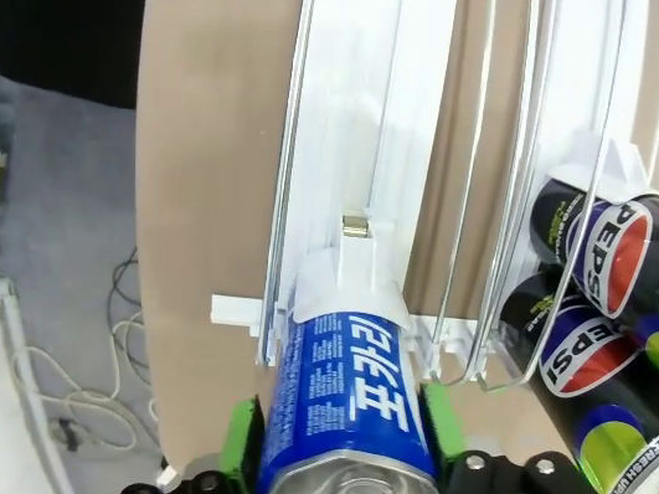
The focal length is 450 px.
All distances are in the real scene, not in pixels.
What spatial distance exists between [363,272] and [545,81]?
136 millimetres

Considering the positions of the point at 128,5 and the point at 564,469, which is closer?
the point at 564,469

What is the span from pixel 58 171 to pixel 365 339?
1267mm

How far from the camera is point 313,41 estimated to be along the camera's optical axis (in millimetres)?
195

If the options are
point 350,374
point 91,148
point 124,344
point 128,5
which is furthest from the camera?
point 124,344

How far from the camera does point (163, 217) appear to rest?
224 millimetres

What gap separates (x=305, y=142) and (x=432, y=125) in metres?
0.061

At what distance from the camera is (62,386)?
1.319 m

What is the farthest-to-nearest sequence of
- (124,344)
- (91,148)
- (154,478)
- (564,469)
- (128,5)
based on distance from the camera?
(154,478), (124,344), (91,148), (128,5), (564,469)

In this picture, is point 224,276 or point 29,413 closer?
point 224,276

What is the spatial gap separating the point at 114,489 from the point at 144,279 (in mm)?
1754

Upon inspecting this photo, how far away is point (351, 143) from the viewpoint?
211 mm

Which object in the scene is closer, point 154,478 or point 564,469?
point 564,469

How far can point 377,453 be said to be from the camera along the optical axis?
98 millimetres

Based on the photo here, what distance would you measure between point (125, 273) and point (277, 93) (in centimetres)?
115.7

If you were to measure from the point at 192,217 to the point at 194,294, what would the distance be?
0.044m

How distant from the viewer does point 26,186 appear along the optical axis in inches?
43.89

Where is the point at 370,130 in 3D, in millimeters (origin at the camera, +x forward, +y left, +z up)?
(209, -19, 55)

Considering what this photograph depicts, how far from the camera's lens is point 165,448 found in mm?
278

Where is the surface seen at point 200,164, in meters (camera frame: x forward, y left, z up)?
(0.216, 0.064, 0.042)

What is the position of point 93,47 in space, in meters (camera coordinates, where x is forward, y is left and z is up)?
(0.639, 0.394, 0.346)

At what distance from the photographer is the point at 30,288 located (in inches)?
47.69

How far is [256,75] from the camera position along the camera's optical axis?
0.664ft
